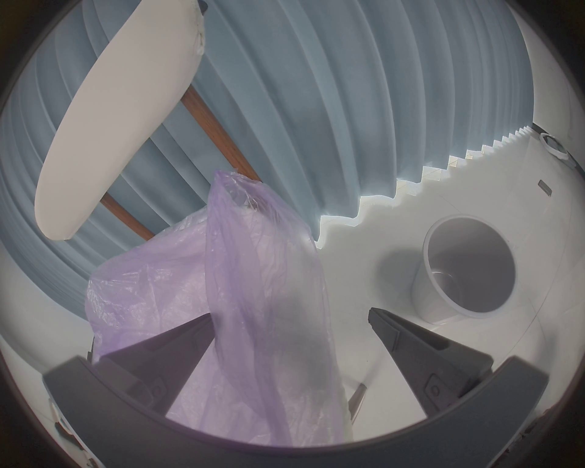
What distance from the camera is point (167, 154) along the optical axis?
1.058 feet

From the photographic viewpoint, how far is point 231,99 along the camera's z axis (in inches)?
10.78

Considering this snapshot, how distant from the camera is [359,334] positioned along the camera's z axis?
40.1 centimetres

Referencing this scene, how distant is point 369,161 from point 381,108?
20.4 cm

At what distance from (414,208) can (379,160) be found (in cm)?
26.2

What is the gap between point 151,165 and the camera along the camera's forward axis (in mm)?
352

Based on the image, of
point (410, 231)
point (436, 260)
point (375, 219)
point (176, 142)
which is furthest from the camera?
point (375, 219)

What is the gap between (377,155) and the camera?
0.50 m

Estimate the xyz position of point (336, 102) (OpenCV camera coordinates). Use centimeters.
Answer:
(13.9, -40.8, 39.0)

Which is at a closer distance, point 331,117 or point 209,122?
point 209,122

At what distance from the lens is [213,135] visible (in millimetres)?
204

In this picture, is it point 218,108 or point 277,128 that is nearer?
point 218,108

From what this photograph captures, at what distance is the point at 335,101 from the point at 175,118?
448mm

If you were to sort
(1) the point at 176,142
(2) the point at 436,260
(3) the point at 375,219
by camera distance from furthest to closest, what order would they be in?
(3) the point at 375,219 > (2) the point at 436,260 > (1) the point at 176,142

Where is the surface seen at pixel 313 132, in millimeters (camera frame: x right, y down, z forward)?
(65, -306, 418)

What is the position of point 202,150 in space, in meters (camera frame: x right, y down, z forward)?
(-0.235, -0.222, 0.354)

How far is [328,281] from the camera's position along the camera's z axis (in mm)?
549

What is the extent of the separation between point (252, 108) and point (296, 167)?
0.24 m

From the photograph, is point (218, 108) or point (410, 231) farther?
point (410, 231)

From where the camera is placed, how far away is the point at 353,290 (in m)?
0.49

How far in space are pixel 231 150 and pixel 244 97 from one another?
0.19m

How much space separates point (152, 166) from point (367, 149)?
71.9cm

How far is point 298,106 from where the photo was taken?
1.208 feet
